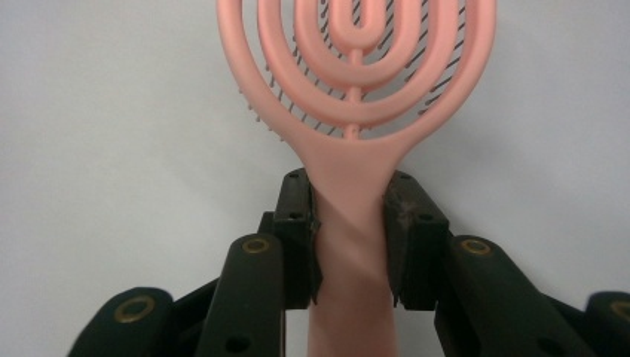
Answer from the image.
### Can you tell how far the pink hairbrush at column 354, row 185 is from the camera? Answer in cm. No need to be exact. Return JSON.
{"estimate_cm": 9}

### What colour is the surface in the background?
Light grey

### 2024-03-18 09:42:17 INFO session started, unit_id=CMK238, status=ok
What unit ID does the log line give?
The unit ID in the log line is CMK238.

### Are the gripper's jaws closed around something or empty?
Closed around a handle

### How long would a straight line from the pink hairbrush at column 354, row 185 to the spot at pixel column 55, row 69 be? Answer in cm. No need to be exact. Return JSON.
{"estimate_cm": 18}

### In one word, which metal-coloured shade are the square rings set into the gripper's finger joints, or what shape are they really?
Round

### Could you estimate how far the spot at pixel column 167, row 255 is from the camera? Answer in cm. No need to be exact. Return JSON.
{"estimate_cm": 14}

